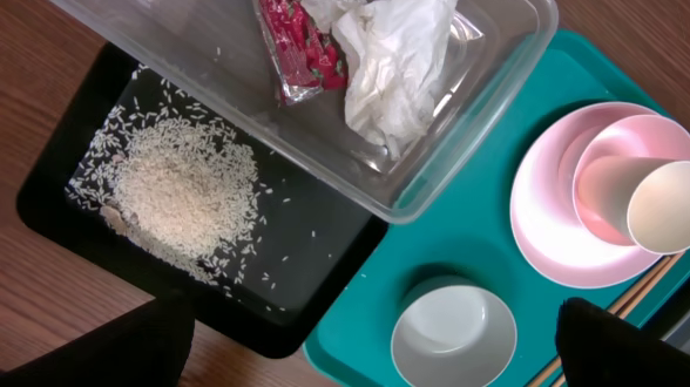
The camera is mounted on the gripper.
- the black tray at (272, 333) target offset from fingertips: 106 millimetres left, then 241 millimetres down, then 205 millimetres forward
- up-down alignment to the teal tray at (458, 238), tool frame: 154 millimetres down
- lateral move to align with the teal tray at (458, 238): 82 millimetres right
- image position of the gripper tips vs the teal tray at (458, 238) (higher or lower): lower
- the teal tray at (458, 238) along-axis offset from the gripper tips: 249 millimetres
